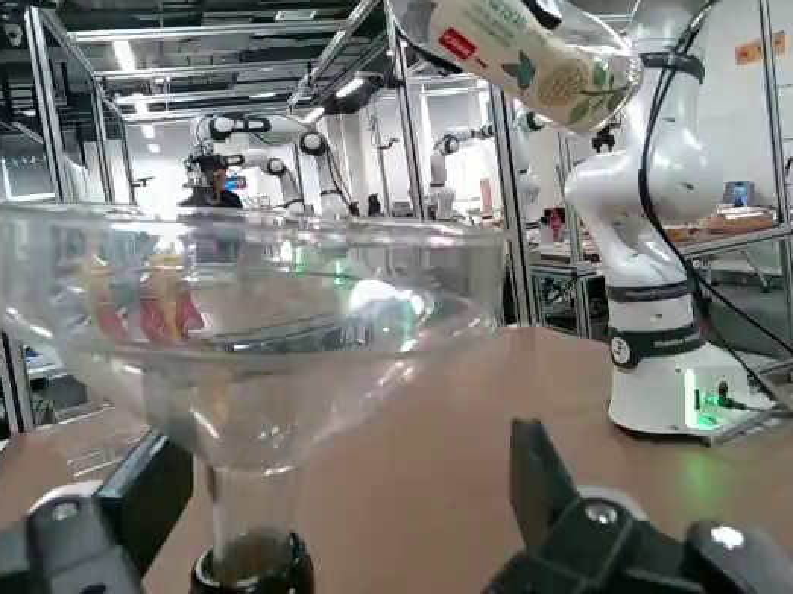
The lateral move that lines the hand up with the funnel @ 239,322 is 0.7 in left.
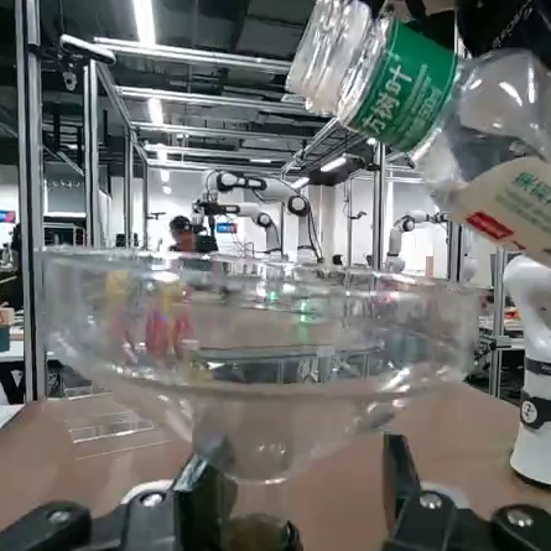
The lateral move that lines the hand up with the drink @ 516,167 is 3.1 in right.
